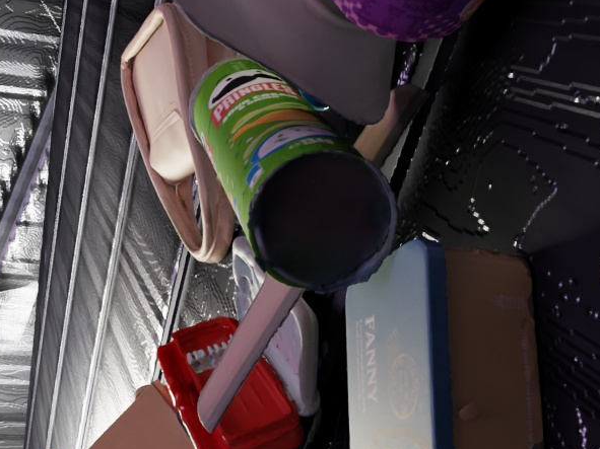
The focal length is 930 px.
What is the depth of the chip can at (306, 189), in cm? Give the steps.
Edges: (237, 56), (347, 287)
Physical size across the view ≈ 14.3 cm
Size in pixels = sqrt((347 - 237)^2 + (287 - 56)^2) = 256 px
Distance = focal length * physical size / size in pixels = 930 * 14.3 / 256 = 51.9 cm
